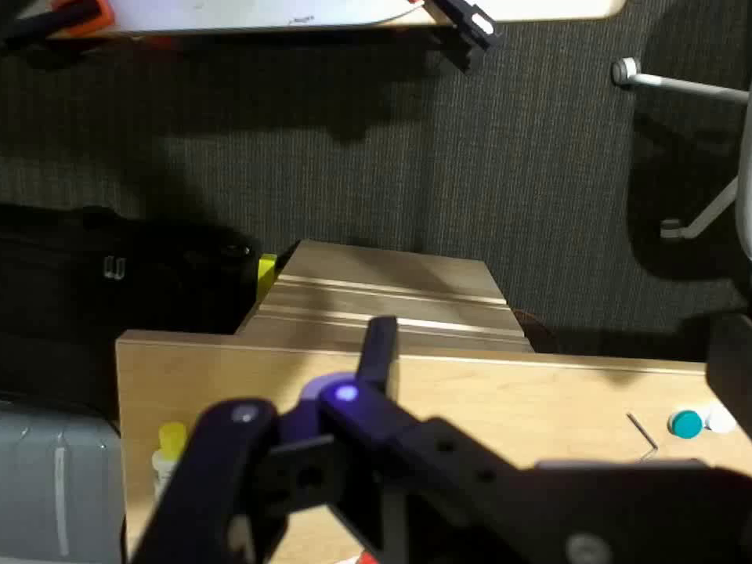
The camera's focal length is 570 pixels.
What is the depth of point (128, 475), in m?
0.541
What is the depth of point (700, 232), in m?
1.249
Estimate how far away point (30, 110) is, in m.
1.142
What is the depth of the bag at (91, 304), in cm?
111.4
